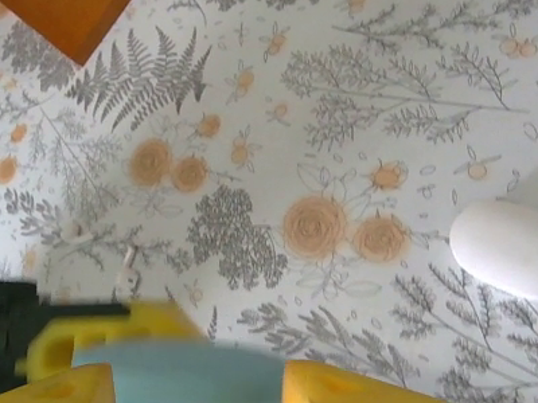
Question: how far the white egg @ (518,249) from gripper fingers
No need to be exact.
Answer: 22 centimetres

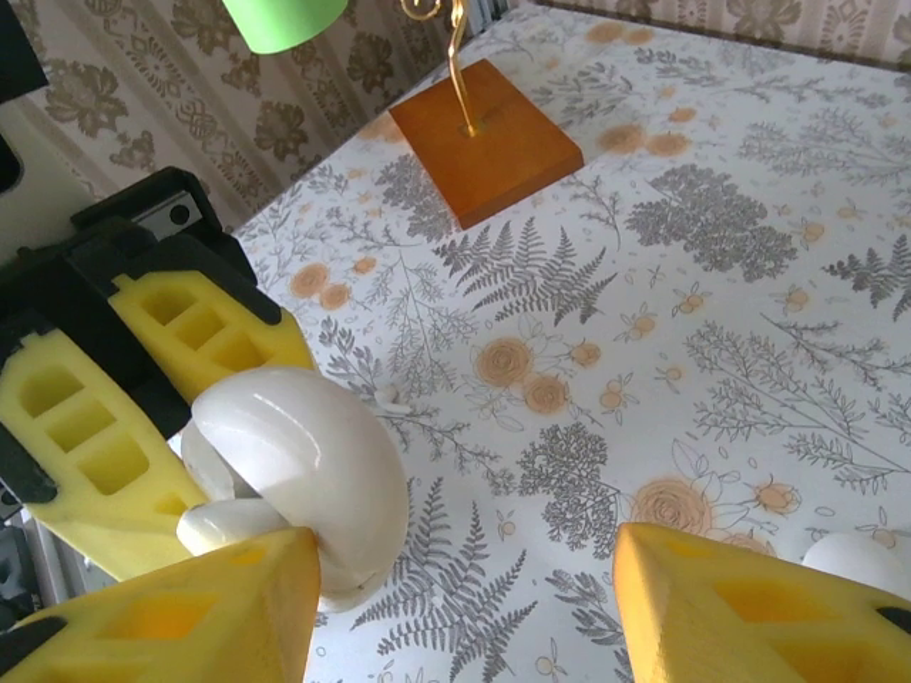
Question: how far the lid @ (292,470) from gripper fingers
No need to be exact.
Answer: 3 centimetres

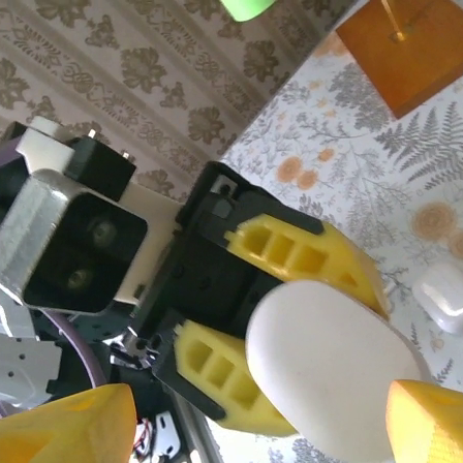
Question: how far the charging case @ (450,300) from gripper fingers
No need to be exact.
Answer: 28 centimetres

